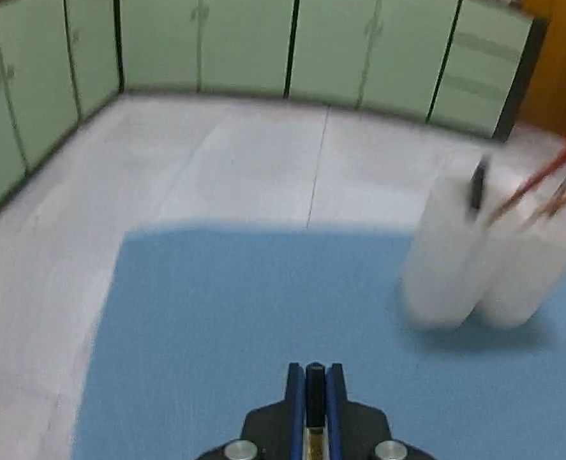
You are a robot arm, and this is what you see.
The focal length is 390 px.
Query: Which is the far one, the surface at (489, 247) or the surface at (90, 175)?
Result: surface at (90, 175)
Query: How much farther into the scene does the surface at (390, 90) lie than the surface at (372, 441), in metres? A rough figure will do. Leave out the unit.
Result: 1.8
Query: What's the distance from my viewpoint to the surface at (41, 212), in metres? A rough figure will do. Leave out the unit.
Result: 1.2
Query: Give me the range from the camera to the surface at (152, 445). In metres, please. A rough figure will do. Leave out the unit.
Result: 0.2
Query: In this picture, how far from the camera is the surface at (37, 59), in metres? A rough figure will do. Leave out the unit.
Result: 1.3
